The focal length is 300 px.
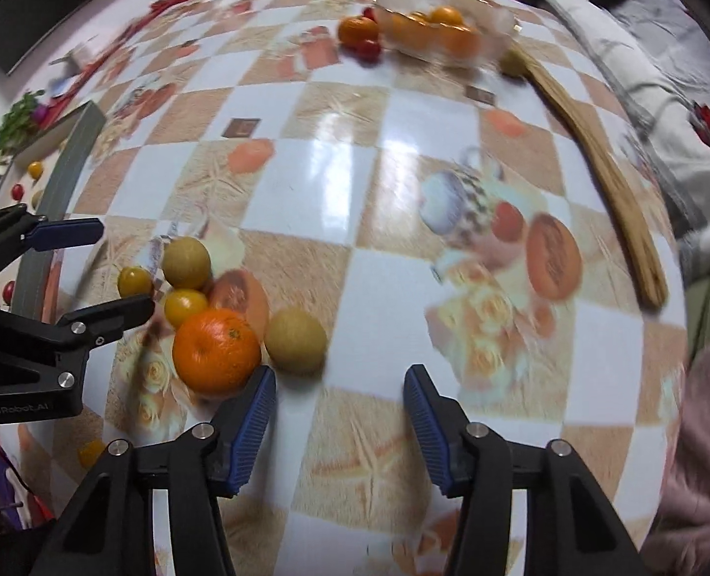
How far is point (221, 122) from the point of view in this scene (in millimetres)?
182

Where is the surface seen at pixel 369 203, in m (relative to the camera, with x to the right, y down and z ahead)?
(0.008, -0.044, 0.154)

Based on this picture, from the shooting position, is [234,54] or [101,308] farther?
[234,54]

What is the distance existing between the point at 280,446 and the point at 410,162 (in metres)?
0.164

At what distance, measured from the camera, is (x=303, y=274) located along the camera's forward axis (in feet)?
0.474

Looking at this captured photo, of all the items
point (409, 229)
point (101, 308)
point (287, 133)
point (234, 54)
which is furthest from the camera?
point (234, 54)

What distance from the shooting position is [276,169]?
0.164m

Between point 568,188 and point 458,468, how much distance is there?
0.605 ft

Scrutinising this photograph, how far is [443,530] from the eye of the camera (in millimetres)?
105

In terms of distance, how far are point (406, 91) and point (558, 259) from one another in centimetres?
15.2

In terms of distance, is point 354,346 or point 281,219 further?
point 281,219

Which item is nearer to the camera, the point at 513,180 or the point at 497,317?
the point at 497,317

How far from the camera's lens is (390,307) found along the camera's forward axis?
5.44 inches

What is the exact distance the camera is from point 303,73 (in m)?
0.193

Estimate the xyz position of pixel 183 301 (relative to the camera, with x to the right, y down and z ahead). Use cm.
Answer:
(-7.9, 0.6, 12.3)

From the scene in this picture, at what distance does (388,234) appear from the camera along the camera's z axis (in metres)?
0.148

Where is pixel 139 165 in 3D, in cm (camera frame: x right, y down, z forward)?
(-16.7, -9.8, 17.7)

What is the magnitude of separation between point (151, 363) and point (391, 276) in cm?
13.7

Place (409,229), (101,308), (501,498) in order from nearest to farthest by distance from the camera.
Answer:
(501,498), (101,308), (409,229)

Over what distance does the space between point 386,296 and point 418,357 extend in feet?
0.105

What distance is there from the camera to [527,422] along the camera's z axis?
118mm

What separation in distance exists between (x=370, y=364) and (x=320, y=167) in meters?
0.111

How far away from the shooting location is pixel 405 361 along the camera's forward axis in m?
0.131
